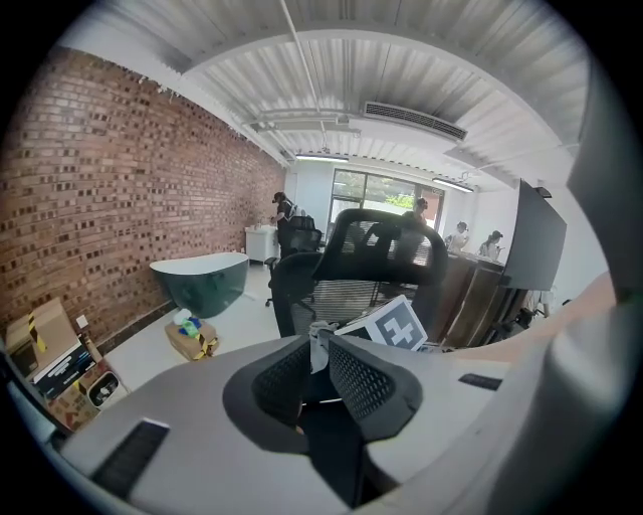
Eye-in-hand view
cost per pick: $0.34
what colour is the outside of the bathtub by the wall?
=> the outside of the tub is dark green.
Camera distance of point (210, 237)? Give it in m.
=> It's about 1.79 m away.
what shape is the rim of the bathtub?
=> a long oval
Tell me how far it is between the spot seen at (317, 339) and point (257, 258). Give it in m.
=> Roughly 2.65 m in a straight line.
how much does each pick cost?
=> each pick costs $0.34.
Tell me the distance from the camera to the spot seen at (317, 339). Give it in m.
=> Close to 0.29 m.
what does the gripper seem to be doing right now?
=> it seems to be holding a small greyish, crumpled piece of something between its fingers.
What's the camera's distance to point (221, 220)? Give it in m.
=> That's 1.95 m.
